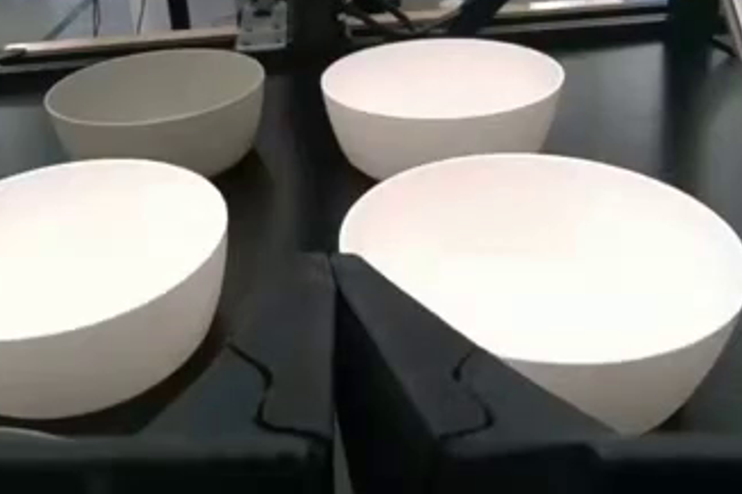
tool tip to the white bowl at pixel (x=572, y=262) along axis - 23.6 centimetres
the white bowl at pixel (x=572, y=262) left or right of hand - right
